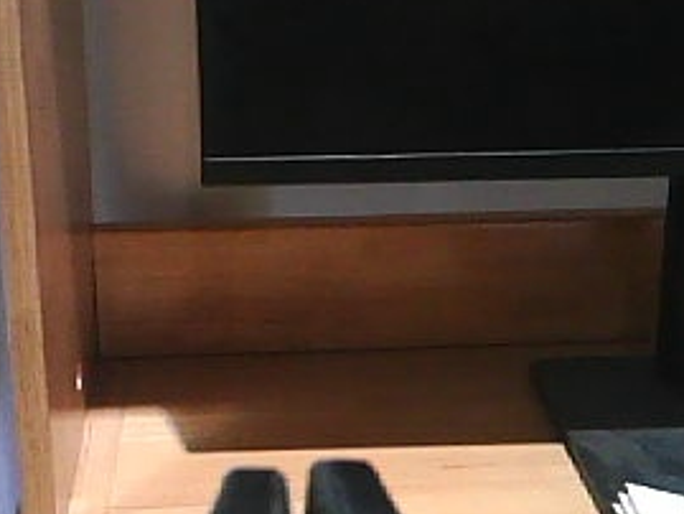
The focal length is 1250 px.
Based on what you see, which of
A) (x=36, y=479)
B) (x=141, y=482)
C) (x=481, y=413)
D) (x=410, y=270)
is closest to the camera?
(x=36, y=479)

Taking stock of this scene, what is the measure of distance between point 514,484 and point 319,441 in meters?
0.108

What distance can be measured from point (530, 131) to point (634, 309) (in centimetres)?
22.9

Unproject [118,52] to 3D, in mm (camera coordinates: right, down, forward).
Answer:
(-131, -120, 729)

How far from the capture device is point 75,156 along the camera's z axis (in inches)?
25.85

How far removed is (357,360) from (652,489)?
226 mm

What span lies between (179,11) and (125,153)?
0.092m

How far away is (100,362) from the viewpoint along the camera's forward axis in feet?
2.468

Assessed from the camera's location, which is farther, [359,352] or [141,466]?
[359,352]

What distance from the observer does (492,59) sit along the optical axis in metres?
0.574

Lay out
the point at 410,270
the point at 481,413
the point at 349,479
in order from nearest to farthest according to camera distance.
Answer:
1. the point at 349,479
2. the point at 481,413
3. the point at 410,270

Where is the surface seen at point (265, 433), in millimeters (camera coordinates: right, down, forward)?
(-41, 93, 667)

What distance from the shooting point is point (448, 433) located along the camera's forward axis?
2.162ft

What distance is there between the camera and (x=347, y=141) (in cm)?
58.4

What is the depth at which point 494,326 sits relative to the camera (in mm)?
770

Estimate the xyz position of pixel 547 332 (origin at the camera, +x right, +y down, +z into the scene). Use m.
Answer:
(0.125, 0.045, 0.774)

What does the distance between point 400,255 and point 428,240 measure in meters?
0.019

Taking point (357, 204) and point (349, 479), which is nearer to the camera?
point (349, 479)

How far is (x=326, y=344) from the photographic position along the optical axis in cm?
76.6

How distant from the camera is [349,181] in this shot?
60.4 cm

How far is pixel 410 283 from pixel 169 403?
163mm

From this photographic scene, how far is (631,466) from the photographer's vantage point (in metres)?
0.612

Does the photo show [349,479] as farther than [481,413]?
No
